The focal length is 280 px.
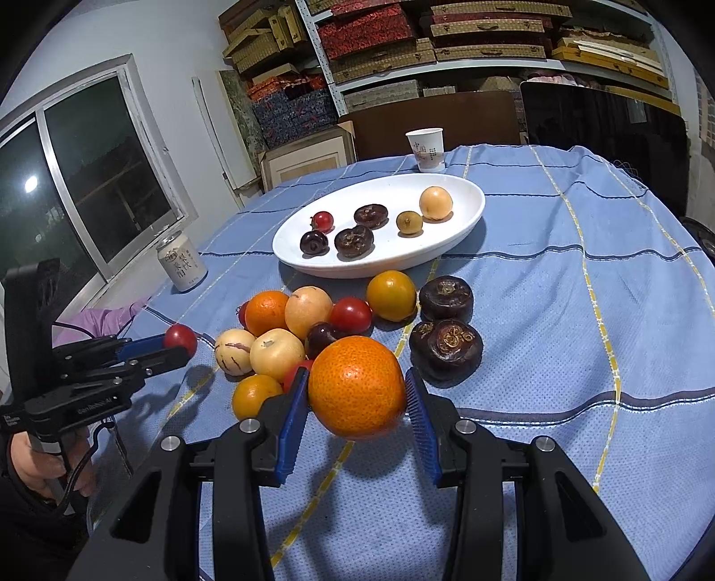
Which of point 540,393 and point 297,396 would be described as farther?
point 540,393

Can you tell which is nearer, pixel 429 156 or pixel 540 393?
pixel 540 393

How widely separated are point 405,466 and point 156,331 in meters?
0.39

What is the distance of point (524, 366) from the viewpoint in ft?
0.49

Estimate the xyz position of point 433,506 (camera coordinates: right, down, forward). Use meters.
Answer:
(0.037, 0.101, 0.107)

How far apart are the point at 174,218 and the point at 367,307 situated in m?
1.51

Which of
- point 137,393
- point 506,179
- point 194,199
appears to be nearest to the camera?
point 137,393

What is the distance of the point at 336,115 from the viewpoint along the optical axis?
50.02 inches

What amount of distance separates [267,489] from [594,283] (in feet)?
0.96

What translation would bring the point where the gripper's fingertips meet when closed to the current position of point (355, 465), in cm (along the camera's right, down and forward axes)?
(-0.3, 5.4, 0.8)

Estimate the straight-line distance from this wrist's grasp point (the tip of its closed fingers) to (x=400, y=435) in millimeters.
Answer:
47

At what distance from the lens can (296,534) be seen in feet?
0.36

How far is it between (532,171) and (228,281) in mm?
539

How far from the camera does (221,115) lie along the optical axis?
120.4 cm

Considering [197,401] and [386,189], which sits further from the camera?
[386,189]

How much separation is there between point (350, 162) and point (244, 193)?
703 mm

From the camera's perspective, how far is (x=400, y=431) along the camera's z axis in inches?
5.76

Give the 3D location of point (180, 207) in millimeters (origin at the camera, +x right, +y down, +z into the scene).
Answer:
(-987, -539, 1224)

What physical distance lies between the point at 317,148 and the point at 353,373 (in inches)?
59.23

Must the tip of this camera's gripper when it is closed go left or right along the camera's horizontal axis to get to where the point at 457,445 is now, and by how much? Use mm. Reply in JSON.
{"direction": "right", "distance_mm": 28}

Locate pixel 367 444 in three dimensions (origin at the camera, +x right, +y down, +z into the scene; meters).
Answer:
(0.005, 0.081, 0.145)

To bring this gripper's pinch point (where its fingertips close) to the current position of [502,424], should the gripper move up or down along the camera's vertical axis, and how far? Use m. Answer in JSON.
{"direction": "down", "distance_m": 0.030}

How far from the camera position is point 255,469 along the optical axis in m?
0.06

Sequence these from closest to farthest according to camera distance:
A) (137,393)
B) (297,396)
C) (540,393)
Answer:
(297,396), (540,393), (137,393)

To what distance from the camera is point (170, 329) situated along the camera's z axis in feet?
0.62

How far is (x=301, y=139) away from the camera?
1.35 meters

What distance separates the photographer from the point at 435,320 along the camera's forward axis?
0.18 meters
